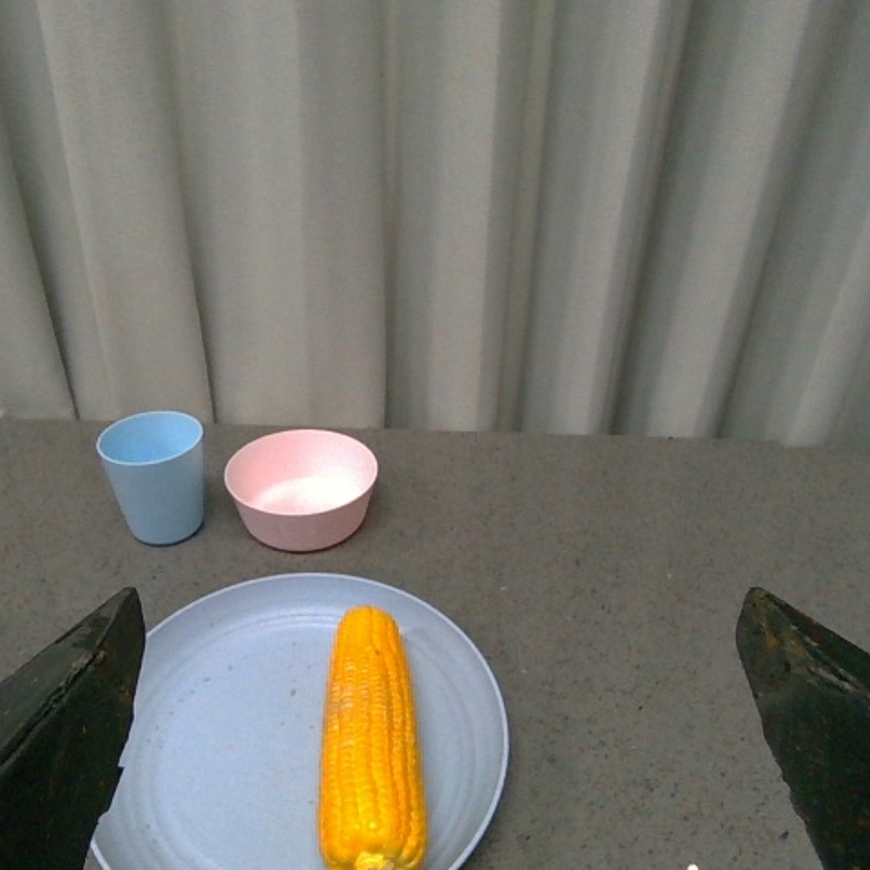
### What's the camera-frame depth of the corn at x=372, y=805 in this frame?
Approx. 31.8cm

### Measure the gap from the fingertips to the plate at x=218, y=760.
Approx. 33.4cm

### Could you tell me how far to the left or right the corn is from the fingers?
0.6cm to the left

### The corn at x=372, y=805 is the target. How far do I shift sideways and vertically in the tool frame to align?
0.6cm to the left / 22.9cm down

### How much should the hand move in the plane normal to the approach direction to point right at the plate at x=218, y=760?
8.9cm to the left / 27.2cm down

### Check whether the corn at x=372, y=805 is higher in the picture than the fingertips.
No

